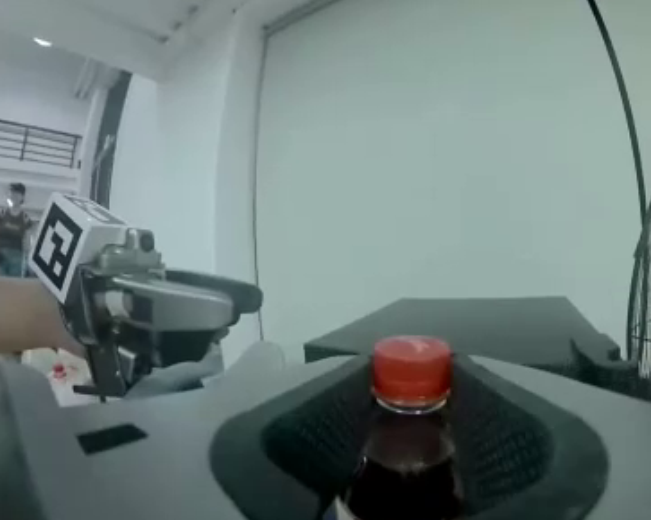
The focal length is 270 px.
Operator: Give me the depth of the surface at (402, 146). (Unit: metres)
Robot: 0.934 metres
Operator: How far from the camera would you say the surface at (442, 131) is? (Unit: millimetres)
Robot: 839 millimetres
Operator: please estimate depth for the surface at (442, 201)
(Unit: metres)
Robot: 0.866 metres
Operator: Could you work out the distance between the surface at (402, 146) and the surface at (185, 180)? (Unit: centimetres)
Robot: 120.2 centimetres
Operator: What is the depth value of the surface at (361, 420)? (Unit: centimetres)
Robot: 10.3 centimetres
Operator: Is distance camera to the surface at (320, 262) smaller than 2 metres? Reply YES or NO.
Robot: YES
